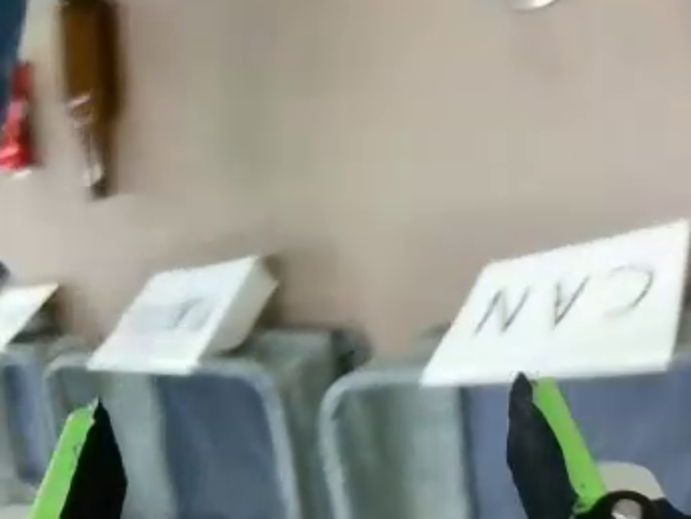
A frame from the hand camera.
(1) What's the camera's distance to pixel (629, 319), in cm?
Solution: I'd estimate 32.1 centimeters.
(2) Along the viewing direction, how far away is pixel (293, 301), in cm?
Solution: The depth is 55.3 centimeters.
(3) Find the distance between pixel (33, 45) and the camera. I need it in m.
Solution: It's about 0.752 meters away.
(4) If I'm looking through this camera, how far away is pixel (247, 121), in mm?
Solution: About 565 millimeters.
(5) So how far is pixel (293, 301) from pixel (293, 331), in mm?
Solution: Estimated: 23 millimeters.
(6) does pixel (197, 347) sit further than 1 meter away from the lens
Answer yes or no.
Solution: no
